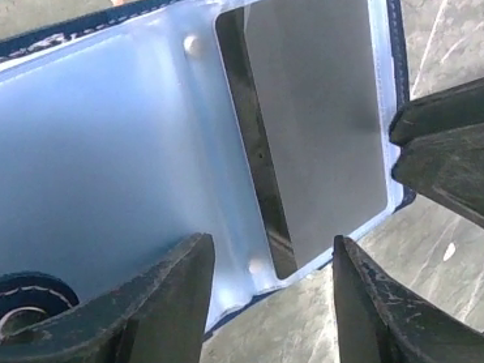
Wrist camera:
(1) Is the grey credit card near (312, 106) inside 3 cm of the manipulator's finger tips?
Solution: No
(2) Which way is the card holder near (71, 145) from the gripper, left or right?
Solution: Confirmed: left.
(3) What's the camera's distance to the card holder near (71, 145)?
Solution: Looks like 11.8 cm.
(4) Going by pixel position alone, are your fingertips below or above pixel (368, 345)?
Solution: In the photo, the fingertips are above pixel (368, 345).
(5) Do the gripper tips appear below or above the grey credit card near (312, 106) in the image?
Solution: In the image, the gripper tips are below the grey credit card near (312, 106).
